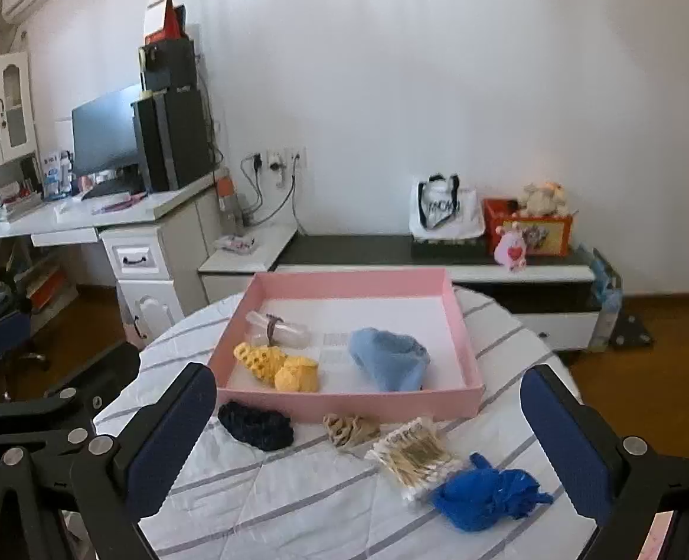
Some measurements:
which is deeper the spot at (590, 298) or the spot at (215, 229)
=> the spot at (215, 229)
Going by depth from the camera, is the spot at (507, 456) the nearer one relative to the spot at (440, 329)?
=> yes
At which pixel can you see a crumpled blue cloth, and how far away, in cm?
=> (489, 495), 22 centimetres
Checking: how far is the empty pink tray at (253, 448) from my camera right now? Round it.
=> No empty pink tray in view, so I can't say.
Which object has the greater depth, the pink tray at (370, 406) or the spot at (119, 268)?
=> the spot at (119, 268)
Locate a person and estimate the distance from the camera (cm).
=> I can't answer that: there isn't a person in the photo.
